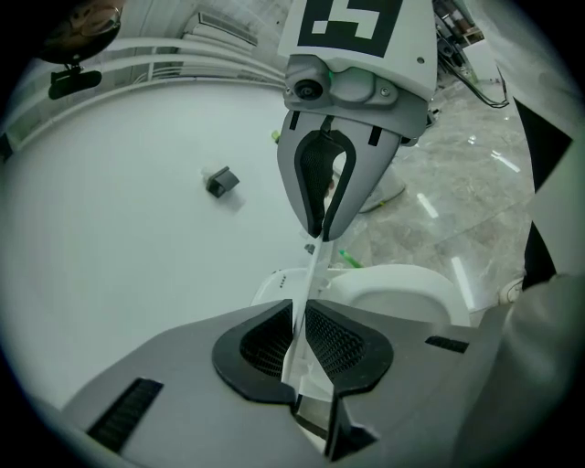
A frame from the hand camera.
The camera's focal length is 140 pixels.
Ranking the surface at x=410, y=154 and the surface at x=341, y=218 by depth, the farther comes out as the surface at x=410, y=154.
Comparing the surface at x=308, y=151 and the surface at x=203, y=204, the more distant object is the surface at x=203, y=204.
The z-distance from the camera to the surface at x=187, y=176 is 68.5 cm.
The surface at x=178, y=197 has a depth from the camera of 61.7 cm.
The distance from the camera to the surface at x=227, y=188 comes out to 74.3 cm.
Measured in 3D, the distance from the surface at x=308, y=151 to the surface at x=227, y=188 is 78.1 cm.
